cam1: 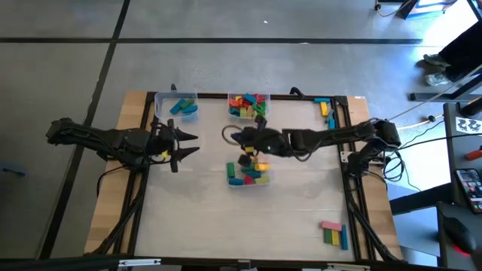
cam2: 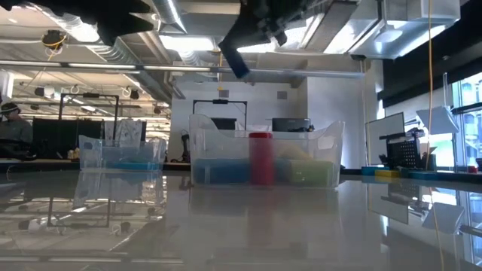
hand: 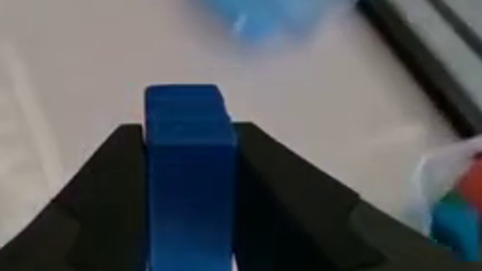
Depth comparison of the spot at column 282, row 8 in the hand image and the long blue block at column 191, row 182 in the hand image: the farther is the spot at column 282, row 8 in the hand image.
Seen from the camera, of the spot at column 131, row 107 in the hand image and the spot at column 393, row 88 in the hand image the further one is the spot at column 393, row 88 in the hand image.
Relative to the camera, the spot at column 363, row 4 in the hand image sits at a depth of 51.2 centimeters.
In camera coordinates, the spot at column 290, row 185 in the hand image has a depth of 8.4 centimeters.
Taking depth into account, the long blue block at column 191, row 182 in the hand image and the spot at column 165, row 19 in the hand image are 36.2 centimeters apart.
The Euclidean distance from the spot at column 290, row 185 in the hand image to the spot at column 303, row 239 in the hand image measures 1.1 centimeters.
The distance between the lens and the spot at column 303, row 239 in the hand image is 7.4 centimeters.
